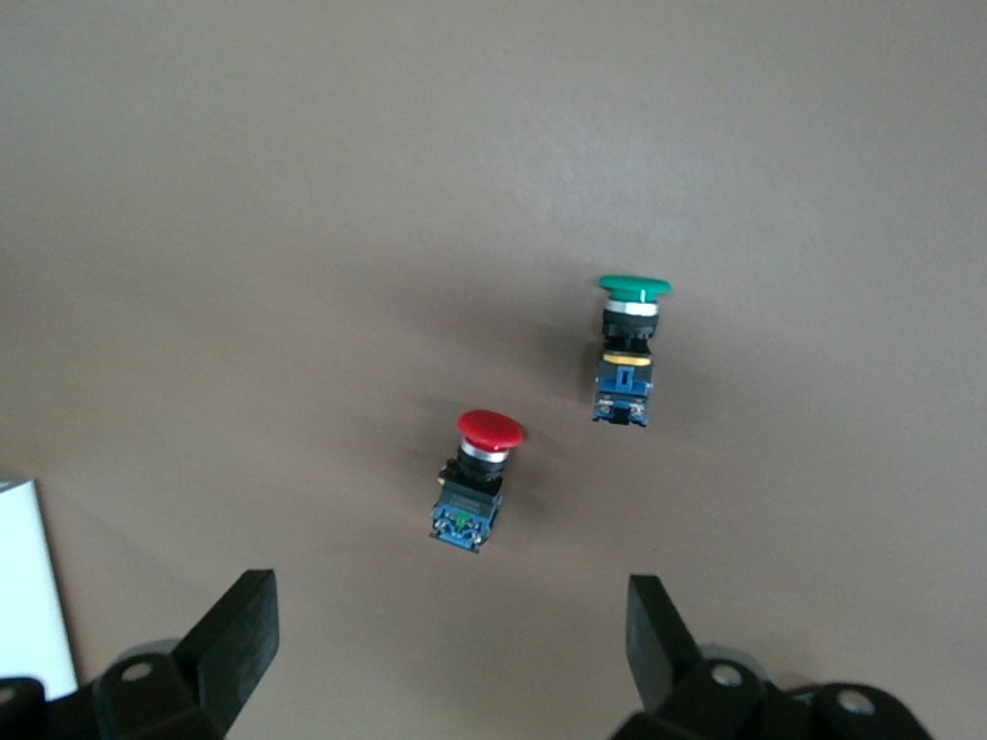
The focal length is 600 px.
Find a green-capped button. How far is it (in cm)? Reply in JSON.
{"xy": [628, 289], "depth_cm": 30.5}
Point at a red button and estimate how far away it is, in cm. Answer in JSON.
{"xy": [488, 430], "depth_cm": 34.0}
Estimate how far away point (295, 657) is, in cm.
42.6
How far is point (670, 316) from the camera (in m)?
0.337
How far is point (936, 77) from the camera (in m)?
0.293
